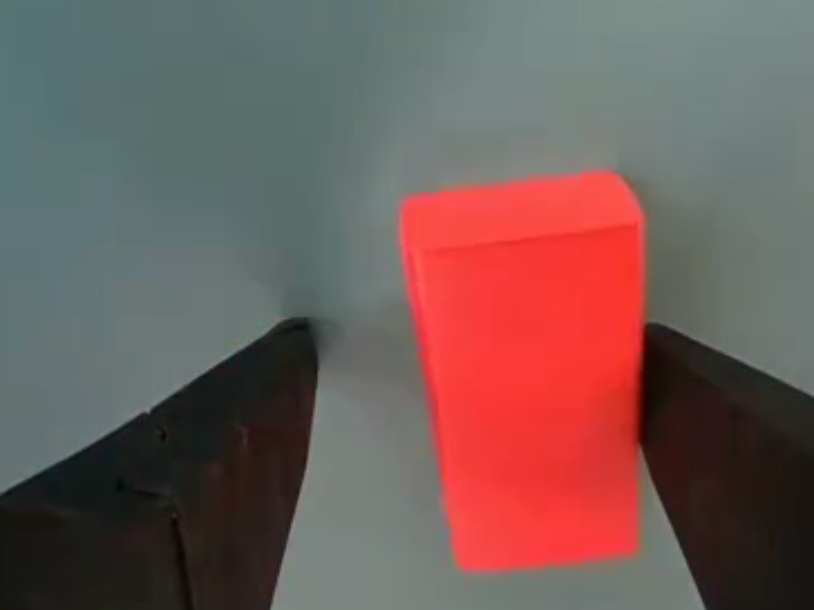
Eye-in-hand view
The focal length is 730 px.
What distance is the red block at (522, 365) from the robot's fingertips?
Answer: 1.8 centimetres away.
